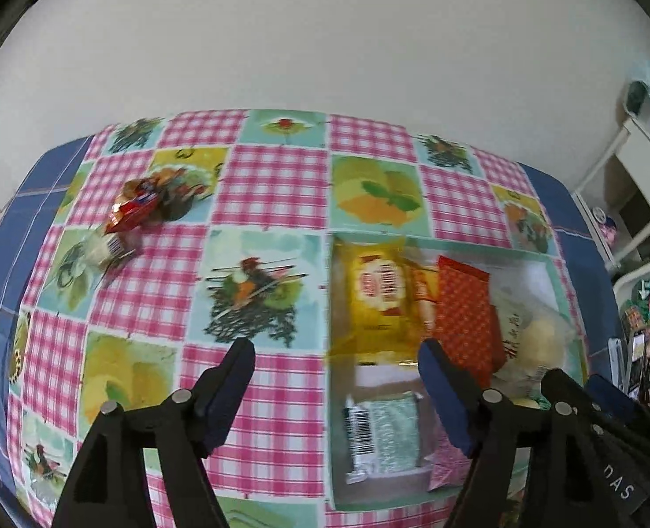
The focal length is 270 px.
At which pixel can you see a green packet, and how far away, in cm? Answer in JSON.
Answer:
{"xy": [391, 432], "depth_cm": 16.2}

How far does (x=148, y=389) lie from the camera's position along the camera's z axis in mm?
180

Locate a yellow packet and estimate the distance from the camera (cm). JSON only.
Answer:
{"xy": [376, 295], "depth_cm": 17.9}

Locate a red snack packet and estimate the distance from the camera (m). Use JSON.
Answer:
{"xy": [131, 213], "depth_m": 0.216}

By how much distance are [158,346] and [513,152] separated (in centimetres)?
61.8

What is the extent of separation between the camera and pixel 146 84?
0.290m

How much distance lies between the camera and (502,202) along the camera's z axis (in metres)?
0.331

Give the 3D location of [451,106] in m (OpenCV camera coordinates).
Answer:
(0.197, -0.252, 0.343)

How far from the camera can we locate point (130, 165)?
0.960 ft

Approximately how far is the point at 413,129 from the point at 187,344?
0.424 m

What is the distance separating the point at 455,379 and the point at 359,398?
0.453 ft

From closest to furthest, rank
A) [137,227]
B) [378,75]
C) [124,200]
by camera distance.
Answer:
[124,200]
[137,227]
[378,75]

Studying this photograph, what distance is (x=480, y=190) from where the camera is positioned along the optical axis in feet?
1.098

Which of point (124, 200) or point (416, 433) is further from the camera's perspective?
point (124, 200)

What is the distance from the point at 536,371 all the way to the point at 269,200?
0.316 meters

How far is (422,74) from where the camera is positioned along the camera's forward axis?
306mm

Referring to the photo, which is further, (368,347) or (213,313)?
(213,313)

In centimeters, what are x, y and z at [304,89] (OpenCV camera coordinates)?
(-3.2, -25.4, 33.5)

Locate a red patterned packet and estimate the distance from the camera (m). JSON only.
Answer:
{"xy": [466, 317], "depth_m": 0.194}

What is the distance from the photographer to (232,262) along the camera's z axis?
25.0 cm

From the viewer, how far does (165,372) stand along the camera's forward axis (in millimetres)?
191
